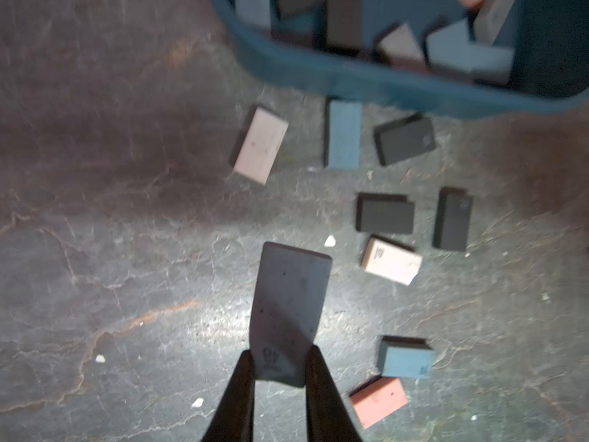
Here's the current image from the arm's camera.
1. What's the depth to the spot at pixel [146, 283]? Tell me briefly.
17.7 cm.
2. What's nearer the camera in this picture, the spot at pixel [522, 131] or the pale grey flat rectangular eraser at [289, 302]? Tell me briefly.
I'd say the pale grey flat rectangular eraser at [289, 302].
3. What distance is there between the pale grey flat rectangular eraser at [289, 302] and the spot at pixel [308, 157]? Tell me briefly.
Roughly 13.1 cm in a straight line.
